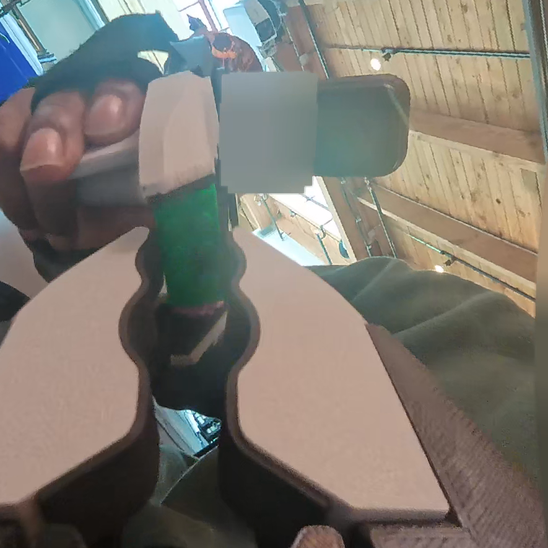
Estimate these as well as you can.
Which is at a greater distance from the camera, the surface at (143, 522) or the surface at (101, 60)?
surface at (143, 522)
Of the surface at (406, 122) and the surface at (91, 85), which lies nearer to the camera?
surface at (91, 85)
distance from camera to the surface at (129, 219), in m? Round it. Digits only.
0.20
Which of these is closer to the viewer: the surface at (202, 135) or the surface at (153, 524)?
surface at (202, 135)
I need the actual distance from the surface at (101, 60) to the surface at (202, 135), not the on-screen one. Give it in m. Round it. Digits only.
0.06
